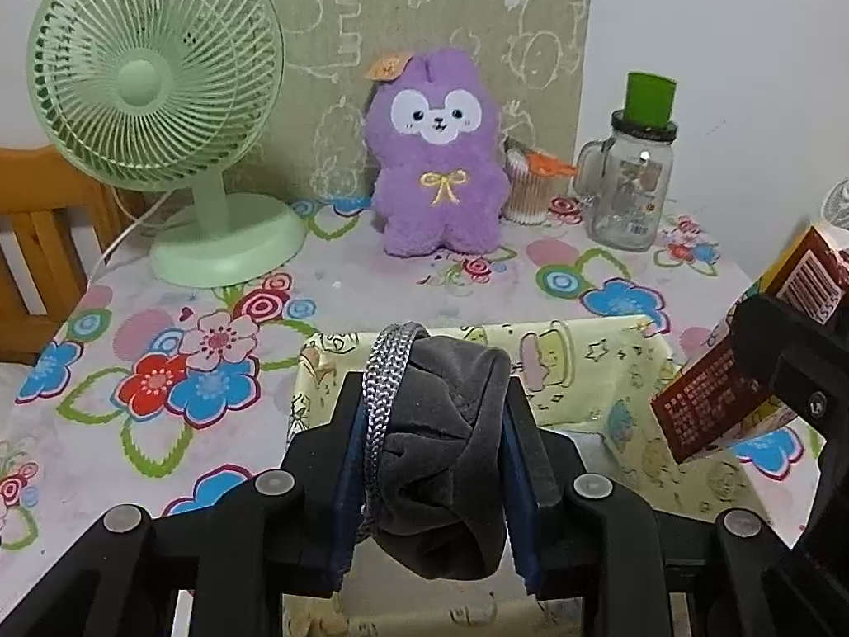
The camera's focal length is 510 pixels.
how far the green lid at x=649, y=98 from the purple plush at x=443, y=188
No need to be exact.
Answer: Just about 224 mm.
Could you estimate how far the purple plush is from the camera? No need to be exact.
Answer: It's about 480 mm away.
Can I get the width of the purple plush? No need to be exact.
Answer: About 122 mm, judging by the image.
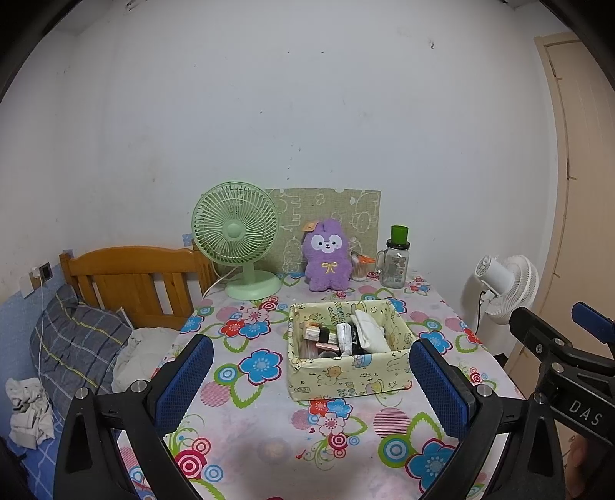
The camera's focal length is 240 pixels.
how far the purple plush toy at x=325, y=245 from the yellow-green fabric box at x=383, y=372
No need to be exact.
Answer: Just about 436 mm.
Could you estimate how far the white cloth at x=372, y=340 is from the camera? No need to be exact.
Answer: It's about 359 mm away.
